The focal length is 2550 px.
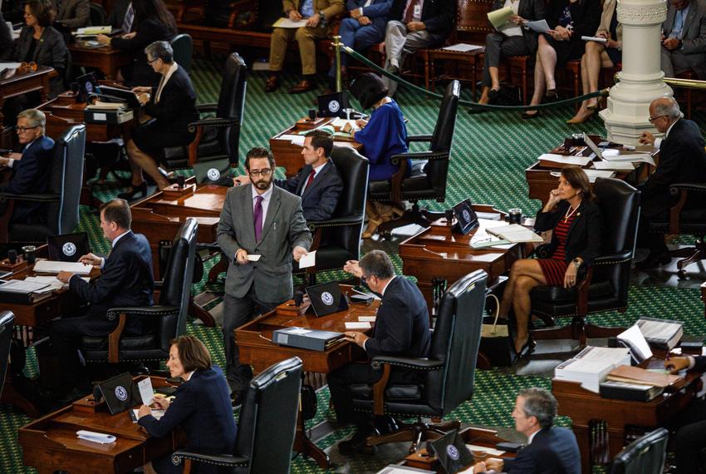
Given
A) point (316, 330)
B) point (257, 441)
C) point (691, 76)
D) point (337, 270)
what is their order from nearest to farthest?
point (257, 441) < point (316, 330) < point (337, 270) < point (691, 76)

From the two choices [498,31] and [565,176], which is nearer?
[565,176]

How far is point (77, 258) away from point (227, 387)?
389cm

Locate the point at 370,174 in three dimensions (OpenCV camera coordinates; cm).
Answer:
(12, -46, 1858)

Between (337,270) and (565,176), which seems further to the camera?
(337,270)

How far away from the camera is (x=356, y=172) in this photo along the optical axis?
16250 millimetres

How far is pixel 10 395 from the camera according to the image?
14437 mm

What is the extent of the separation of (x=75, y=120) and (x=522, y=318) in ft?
20.9

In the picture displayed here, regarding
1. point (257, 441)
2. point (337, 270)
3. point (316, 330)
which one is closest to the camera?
point (257, 441)

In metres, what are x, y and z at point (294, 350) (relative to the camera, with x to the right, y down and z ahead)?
(-0.29, 0.57, 12.70)

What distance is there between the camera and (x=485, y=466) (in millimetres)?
10719

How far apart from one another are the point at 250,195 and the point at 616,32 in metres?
9.82

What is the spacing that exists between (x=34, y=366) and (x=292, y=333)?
350cm

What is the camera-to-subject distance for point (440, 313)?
40.4 ft

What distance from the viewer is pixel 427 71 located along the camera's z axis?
1019 inches

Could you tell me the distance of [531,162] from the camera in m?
22.0

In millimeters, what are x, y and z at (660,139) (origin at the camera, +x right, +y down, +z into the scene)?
(2224, -705, 18406)

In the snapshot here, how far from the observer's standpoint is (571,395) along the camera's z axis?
1183cm

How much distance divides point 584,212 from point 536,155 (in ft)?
24.6

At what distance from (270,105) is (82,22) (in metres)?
2.10

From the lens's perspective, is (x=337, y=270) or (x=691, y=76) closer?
(x=337, y=270)

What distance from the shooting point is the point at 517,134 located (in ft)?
77.7

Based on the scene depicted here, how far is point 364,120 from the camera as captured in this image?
64.8 ft
